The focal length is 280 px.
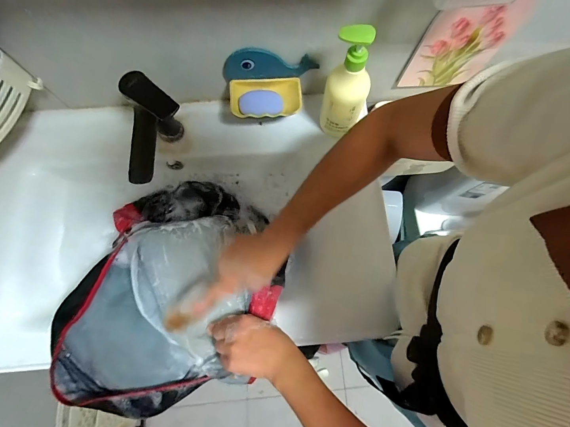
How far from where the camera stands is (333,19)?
42.9 centimetres

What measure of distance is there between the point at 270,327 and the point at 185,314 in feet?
0.421

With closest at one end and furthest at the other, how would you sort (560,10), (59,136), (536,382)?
(536,382) → (560,10) → (59,136)

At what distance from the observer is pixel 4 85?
1.392ft

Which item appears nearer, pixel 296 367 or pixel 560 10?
pixel 296 367

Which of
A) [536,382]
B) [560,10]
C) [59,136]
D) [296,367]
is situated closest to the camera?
[536,382]

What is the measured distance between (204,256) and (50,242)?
31.9cm

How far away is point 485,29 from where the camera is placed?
0.454 meters

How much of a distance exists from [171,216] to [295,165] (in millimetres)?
279

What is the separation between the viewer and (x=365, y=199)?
51.3 cm

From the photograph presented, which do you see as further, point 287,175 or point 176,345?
point 287,175

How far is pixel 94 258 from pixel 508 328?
635 millimetres

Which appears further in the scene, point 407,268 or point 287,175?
point 287,175

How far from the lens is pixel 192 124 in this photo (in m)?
0.561

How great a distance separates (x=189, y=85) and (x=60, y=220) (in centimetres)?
36.9

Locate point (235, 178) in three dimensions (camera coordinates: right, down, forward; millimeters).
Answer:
(-108, -76, 618)

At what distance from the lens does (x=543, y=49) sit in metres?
0.493

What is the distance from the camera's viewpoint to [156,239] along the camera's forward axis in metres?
0.503

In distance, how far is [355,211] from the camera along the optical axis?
0.518m

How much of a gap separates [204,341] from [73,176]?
429mm

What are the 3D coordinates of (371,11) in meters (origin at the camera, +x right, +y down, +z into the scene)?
(0.131, -0.305, 0.425)

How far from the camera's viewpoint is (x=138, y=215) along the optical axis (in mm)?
550

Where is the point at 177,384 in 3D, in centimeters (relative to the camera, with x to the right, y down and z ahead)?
(-15.9, 25.3, 41.5)
